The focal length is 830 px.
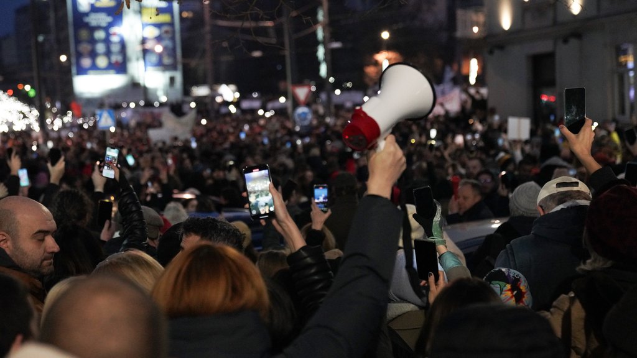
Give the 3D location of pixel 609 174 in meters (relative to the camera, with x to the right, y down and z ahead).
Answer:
(1.60, -0.02, 4.58)

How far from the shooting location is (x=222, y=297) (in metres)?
2.48

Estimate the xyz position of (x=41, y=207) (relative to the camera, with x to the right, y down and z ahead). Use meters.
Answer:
(-1.53, 0.16, 4.60)

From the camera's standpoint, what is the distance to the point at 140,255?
3725 millimetres

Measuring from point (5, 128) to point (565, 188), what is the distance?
2183 cm

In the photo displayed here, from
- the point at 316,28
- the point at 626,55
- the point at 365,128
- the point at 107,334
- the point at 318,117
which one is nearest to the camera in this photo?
the point at 107,334

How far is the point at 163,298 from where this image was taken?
2508 mm

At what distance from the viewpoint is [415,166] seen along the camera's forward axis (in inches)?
506

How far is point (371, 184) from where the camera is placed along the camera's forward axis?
2.56 meters

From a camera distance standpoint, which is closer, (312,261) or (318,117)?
(312,261)

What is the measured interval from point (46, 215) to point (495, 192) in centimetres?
712

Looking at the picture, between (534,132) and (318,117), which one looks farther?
(318,117)

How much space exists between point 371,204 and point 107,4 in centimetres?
5659

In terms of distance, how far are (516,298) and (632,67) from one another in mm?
19841

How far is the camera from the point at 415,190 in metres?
3.68

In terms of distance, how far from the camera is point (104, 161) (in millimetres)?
6953

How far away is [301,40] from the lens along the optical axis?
63.6m

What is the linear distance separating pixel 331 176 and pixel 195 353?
11.6 m

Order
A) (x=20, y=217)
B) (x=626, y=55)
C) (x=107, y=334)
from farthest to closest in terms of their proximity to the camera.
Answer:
(x=626, y=55) > (x=20, y=217) > (x=107, y=334)

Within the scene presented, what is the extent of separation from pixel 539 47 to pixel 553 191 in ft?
73.3

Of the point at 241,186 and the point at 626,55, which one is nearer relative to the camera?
the point at 241,186

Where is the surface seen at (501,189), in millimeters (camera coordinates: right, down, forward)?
(2226, 125, 10117)

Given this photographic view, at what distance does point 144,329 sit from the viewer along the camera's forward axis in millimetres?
1823
